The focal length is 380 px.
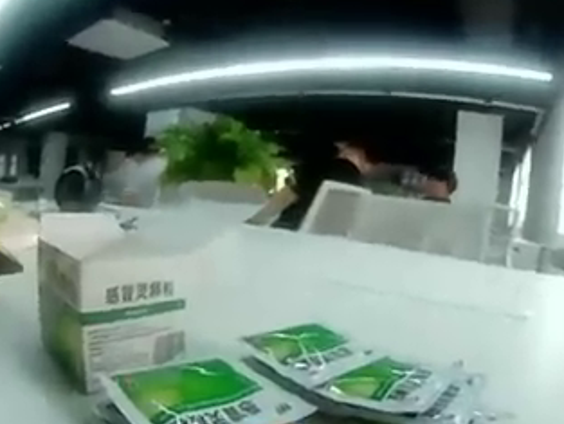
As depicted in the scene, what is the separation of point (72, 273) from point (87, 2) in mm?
3871

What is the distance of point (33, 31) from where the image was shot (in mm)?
3175

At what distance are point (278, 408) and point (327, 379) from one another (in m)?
0.04

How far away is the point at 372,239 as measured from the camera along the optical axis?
1.23 meters

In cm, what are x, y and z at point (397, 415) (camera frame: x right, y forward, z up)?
(5.3, 15.5, -9.6)

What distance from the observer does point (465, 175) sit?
448.6 centimetres

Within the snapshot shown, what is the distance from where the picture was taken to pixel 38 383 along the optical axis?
17.3 centimetres

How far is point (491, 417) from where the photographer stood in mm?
173

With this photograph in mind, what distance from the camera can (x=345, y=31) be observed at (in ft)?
11.16

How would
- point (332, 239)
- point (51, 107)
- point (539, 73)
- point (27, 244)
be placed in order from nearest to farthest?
point (27, 244)
point (332, 239)
point (539, 73)
point (51, 107)

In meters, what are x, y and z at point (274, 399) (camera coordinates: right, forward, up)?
(-0.005, 0.171, -0.091)

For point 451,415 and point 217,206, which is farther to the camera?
point 217,206

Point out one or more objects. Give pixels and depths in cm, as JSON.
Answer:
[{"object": "white ganmaoling box", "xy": [110, 316], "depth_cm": 18.3}]

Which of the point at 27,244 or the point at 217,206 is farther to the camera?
the point at 27,244

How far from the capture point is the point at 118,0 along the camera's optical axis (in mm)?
2975

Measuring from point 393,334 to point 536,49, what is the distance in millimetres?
3913

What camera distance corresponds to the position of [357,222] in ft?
4.14

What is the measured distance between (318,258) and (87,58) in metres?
4.38
